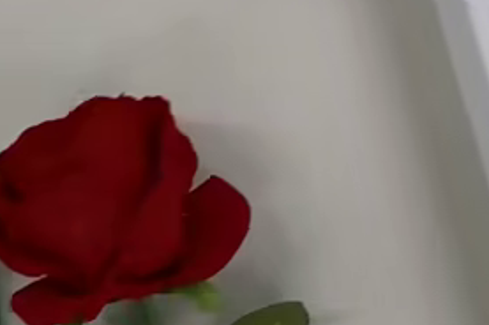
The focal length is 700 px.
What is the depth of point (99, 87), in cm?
28.1
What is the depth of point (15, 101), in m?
0.289
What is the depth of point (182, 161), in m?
0.233
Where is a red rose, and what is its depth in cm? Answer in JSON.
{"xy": [94, 205], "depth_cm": 21.6}
